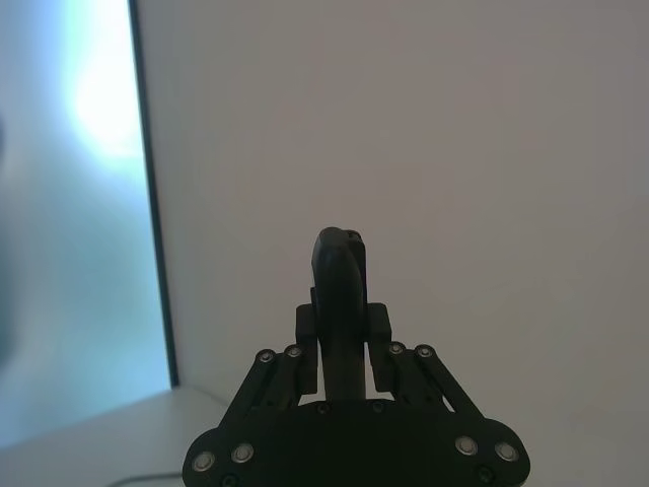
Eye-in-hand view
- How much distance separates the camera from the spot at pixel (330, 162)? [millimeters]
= 569
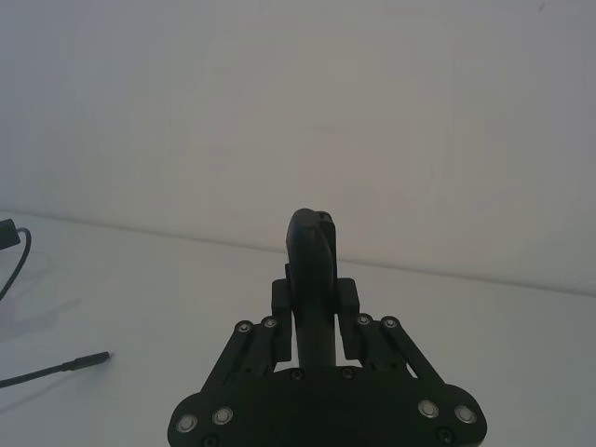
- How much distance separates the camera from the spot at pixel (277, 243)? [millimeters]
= 546
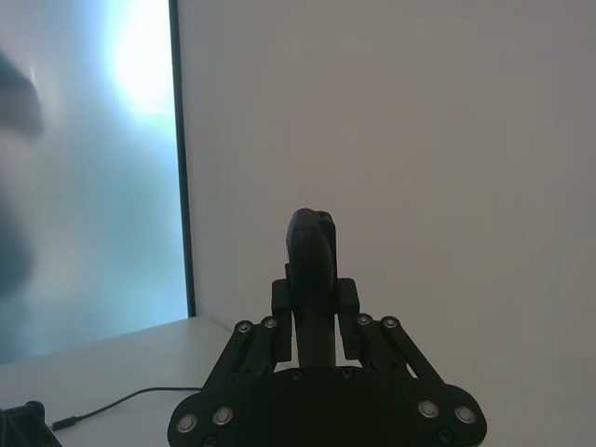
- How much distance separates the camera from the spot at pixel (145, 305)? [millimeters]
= 1068
